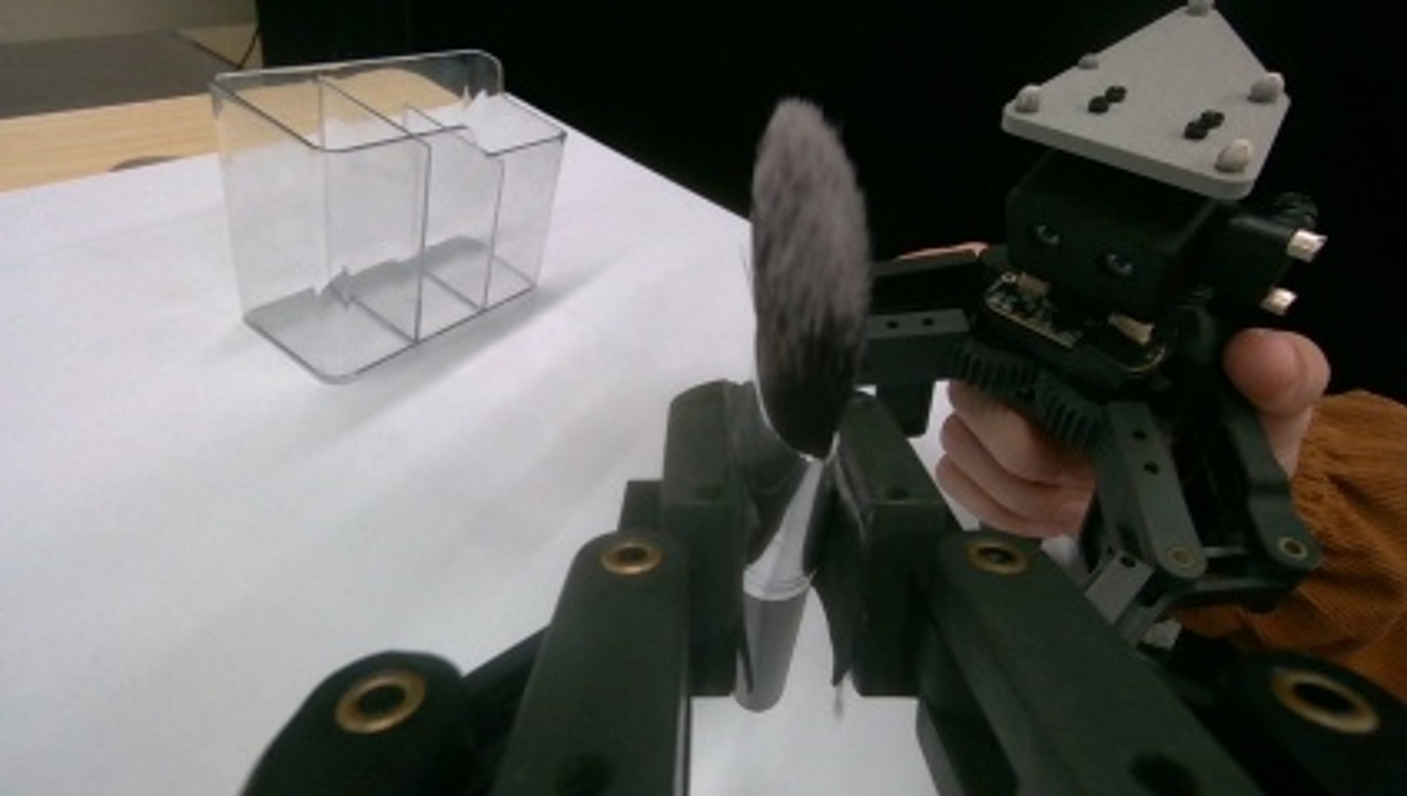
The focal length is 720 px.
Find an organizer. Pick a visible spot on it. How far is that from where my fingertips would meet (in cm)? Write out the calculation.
Where the fingertips would meet: at (765, 446), depth ≈ 11.4 cm
Organizer: at (389, 160), depth ≈ 24.7 cm
Forward = object depth - fingertip depth = 24.7 - 11.4 = 13.3 cm
Right of the fingertips ≈ -11.8 cm
Down from the fingertips ≈ -9.0 cm
Straight-line distance = √(forward² + right² + down²) = √(13.3² + (-11.8)² + (-9.0)²) = 19.9 cm
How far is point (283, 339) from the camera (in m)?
0.290
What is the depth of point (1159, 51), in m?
0.189
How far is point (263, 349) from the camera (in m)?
0.290
